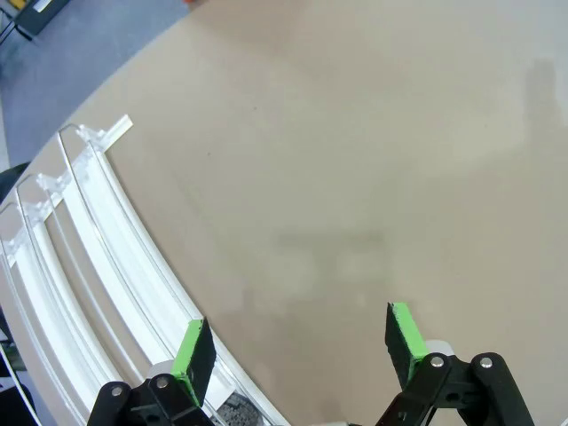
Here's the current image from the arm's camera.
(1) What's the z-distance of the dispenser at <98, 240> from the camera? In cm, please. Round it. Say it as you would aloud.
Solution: Twenty-seven centimetres.
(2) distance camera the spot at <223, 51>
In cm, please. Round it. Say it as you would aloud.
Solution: Twenty-eight centimetres.
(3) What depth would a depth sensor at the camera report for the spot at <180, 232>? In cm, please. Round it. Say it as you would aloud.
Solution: Twenty-six centimetres.
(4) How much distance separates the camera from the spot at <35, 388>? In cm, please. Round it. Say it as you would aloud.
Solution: Twenty-seven centimetres.
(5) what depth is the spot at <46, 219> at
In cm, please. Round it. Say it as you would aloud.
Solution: Twenty-nine centimetres.
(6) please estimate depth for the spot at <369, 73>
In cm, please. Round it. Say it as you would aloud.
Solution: Twenty-six centimetres.
